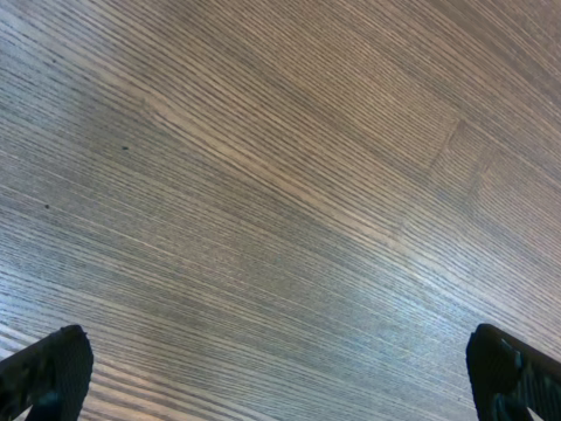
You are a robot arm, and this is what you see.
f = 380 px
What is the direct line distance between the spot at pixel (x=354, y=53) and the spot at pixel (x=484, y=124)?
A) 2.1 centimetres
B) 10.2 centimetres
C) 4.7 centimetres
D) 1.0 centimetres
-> B) 10.2 centimetres
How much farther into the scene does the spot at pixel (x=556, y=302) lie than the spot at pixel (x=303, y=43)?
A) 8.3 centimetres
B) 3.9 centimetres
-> A) 8.3 centimetres
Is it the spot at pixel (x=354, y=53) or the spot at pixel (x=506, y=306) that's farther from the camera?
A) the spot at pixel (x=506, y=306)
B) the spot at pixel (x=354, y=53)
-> A) the spot at pixel (x=506, y=306)
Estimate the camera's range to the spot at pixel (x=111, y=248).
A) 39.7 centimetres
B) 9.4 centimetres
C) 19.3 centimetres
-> C) 19.3 centimetres
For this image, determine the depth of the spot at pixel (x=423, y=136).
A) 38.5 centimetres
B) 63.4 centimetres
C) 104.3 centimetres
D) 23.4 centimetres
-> D) 23.4 centimetres
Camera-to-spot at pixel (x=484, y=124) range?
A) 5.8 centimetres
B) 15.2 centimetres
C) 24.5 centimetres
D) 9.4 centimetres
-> C) 24.5 centimetres
